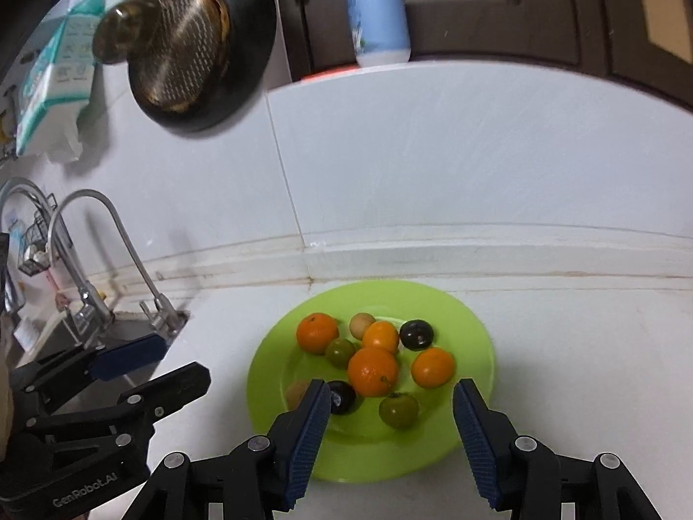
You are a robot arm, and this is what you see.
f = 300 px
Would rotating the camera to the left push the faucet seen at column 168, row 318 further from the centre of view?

no

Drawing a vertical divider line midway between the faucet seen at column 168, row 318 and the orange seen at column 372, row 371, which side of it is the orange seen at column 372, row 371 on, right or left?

right

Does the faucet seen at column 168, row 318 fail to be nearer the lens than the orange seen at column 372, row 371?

yes

